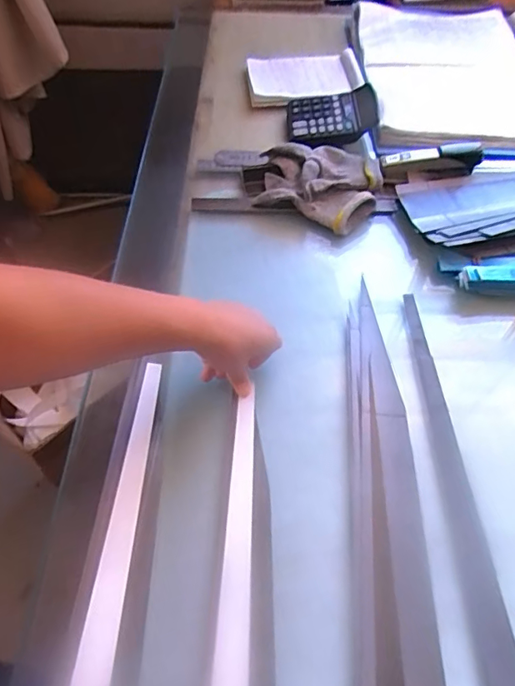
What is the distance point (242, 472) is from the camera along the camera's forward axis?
50.7cm

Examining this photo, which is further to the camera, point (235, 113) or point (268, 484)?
point (235, 113)

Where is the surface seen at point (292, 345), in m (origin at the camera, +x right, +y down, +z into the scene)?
(0.042, 0.003, 0.621)

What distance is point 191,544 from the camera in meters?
0.463

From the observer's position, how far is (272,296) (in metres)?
0.663

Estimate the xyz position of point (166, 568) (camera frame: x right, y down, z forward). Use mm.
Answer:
(-82, 202, 453)

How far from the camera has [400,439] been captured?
1.715 feet

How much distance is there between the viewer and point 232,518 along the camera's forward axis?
1.566 ft

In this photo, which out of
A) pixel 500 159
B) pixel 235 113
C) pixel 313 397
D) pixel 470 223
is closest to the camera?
pixel 313 397

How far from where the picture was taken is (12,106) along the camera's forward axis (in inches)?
59.18

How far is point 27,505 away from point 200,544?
103.4cm

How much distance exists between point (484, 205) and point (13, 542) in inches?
51.04

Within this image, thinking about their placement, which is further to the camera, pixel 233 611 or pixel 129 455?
pixel 129 455

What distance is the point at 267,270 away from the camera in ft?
2.231

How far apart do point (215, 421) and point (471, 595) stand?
28.3 centimetres

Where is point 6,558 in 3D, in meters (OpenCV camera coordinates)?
(-0.626, 0.537, 1.262)

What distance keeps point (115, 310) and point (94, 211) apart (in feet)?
6.113

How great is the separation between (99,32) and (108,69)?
6.08 inches

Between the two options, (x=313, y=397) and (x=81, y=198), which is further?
(x=81, y=198)

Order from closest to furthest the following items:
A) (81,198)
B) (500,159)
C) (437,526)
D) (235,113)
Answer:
(437,526)
(500,159)
(235,113)
(81,198)

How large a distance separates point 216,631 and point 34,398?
0.772 metres

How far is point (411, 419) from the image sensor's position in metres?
0.534

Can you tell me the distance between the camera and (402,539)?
0.465 metres
